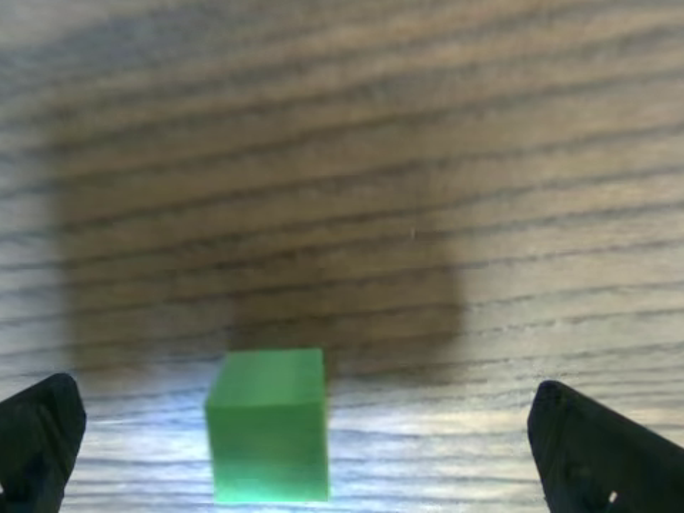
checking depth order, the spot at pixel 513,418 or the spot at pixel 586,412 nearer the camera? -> The spot at pixel 586,412.
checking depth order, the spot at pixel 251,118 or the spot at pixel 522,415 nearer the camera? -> The spot at pixel 251,118.
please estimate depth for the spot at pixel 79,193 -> 11.4 cm.
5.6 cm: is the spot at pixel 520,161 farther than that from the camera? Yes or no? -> Yes.
